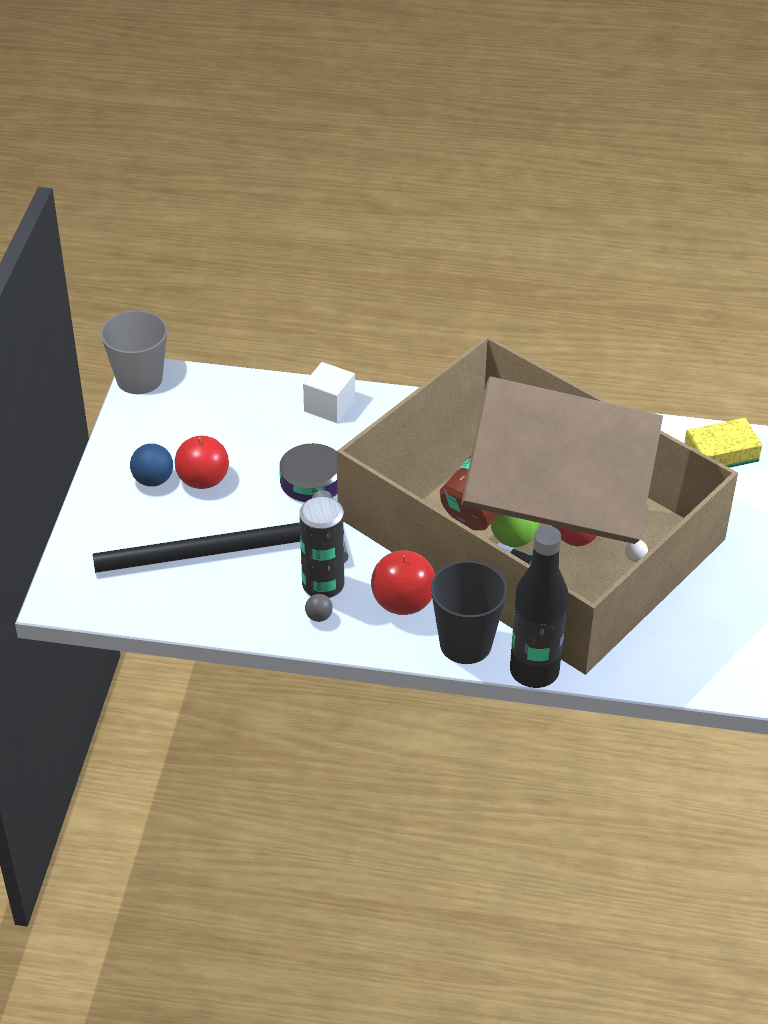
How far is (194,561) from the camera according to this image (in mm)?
2365

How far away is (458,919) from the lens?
279.3 centimetres

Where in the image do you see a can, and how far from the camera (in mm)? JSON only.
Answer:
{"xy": [322, 546], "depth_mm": 2249}

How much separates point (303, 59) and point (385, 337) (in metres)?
1.052

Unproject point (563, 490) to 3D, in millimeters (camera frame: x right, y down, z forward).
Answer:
(217, -26, 2256)

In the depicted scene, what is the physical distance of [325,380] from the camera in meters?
2.532

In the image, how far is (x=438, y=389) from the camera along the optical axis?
2.452 metres

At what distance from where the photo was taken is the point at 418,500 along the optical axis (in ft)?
7.462

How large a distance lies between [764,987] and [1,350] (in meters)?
1.418

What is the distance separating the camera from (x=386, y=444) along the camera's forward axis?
241.5 cm

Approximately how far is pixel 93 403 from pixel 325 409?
1.166 m

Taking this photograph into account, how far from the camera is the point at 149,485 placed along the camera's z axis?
2.440 metres

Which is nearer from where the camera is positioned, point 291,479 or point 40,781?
point 291,479

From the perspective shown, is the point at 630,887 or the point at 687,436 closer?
the point at 687,436

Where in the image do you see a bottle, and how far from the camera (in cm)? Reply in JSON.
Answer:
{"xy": [540, 614], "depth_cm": 212.9}

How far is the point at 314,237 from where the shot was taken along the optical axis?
3976 mm

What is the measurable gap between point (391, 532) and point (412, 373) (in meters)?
1.348

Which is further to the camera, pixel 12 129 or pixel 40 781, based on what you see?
pixel 12 129

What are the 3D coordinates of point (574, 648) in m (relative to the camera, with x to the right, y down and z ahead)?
(0.227, 0.163, 2.222)
